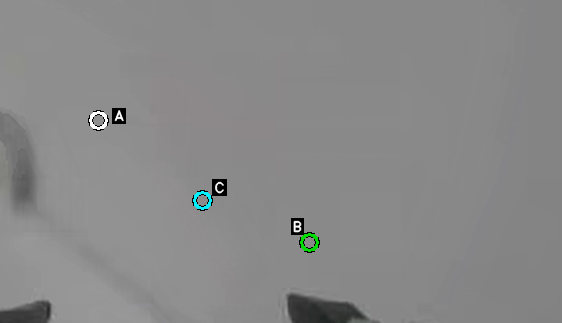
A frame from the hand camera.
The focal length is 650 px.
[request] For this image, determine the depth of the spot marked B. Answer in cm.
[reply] Around 44.4 cm
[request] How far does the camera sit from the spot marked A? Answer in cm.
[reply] Around 50.3 cm
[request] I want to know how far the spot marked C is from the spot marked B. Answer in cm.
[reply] Around 8.7 cm
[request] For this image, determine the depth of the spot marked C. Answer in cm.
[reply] Around 47.7 cm
